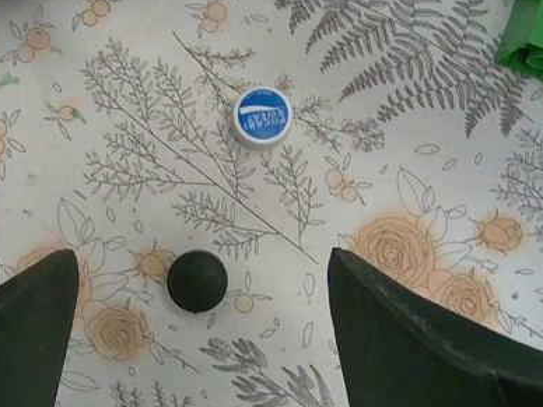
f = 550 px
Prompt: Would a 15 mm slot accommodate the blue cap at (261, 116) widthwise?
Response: No.

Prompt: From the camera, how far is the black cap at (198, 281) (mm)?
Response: ~262 mm.

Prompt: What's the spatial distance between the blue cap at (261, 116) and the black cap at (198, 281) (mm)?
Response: ~85 mm.

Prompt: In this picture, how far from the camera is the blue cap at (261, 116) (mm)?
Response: ~266 mm.

